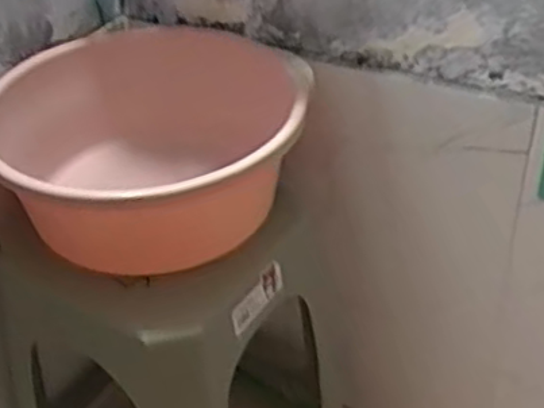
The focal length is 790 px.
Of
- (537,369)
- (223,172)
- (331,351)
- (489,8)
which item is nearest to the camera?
(223,172)

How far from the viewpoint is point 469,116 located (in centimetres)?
90.1

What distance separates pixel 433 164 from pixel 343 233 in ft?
0.724

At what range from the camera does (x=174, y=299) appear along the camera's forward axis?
81.7 centimetres

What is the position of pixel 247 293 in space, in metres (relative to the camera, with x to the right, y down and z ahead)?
(-0.026, 0.095, 0.830)

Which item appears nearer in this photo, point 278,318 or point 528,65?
point 528,65

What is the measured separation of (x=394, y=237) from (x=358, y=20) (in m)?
0.322

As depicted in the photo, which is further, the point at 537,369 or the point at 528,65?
the point at 537,369

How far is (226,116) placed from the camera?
0.997 meters

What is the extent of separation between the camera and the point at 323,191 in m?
1.100

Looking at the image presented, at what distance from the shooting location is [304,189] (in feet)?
3.645

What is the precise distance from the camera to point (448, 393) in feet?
3.943

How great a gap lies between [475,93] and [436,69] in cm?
5.1

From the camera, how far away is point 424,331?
46.42 inches

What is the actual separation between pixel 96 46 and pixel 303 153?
0.306 meters

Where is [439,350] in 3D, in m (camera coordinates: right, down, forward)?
(0.249, 0.218, 1.180)

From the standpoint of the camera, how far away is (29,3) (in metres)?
0.962

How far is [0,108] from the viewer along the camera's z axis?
3.000ft

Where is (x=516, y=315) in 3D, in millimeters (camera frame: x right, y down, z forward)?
(328, 149, 1070)

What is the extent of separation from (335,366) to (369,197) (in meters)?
0.313

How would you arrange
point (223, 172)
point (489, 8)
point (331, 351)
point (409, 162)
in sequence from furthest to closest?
point (331, 351), point (409, 162), point (489, 8), point (223, 172)

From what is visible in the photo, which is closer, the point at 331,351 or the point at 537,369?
the point at 537,369
